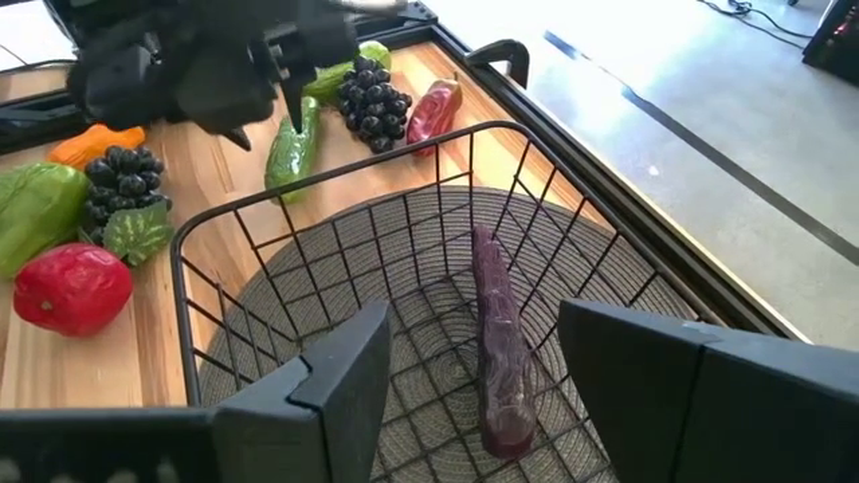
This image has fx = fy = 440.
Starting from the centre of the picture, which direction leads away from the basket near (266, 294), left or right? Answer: right
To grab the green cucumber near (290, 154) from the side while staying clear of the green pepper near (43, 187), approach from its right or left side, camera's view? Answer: right
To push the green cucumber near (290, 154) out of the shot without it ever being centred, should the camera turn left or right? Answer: right
